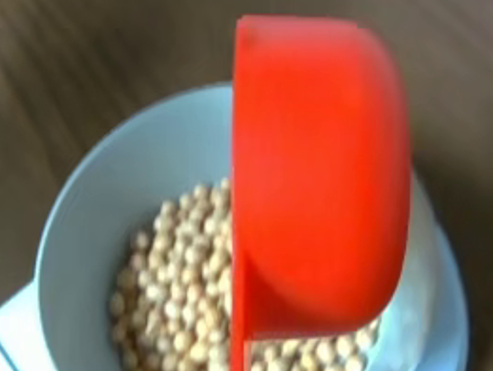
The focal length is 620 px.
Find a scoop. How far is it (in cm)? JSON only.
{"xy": [318, 95], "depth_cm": 9.6}
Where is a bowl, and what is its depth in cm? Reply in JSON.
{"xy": [167, 152], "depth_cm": 21.5}
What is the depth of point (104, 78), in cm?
32.0
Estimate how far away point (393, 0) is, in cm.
30.8
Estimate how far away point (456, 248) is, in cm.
25.7
